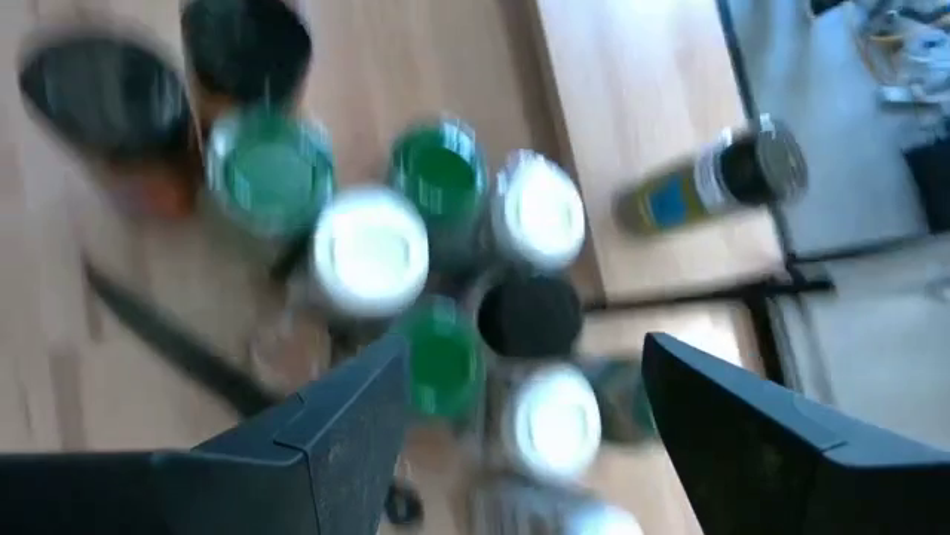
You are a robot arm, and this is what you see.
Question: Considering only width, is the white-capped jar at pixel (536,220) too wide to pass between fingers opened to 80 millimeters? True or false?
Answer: false

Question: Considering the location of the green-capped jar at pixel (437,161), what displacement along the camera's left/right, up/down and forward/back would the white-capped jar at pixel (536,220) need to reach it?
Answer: left 44 millimeters, up 24 millimeters, back 16 millimeters

